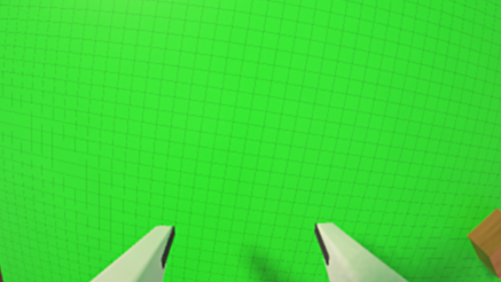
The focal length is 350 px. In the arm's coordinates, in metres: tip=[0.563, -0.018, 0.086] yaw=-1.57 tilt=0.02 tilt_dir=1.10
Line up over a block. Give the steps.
Block: pixel (499, 243)
Going straight down, the gripper lands at: (246, 175)
Error right in the image: about 0.179 m
Error up in the image: about -0.052 m
Image right, in the arm's axes = (cos(yaw), sin(yaw)) = (cos(-1.57), sin(-1.57)) = (0.001, -1.000)
Image up, in the arm's axes = (-sin(yaw), cos(yaw)) = (1.000, 0.001)
Move = error right * image right + error up * image up = 0.179 * (0.001, -1.000) + (-0.052) * (1.000, 0.001) = (-0.052, -0.179) m
Goal = tip + move = (0.563, -0.018) + (-0.052, -0.179) = (0.511, -0.197) m
Length of the move = sqrt((-0.052)^2 + (-0.179)^2) = 0.186 m
Already lined up (within 0.02 m)? 0.186 >= 0.02, so no
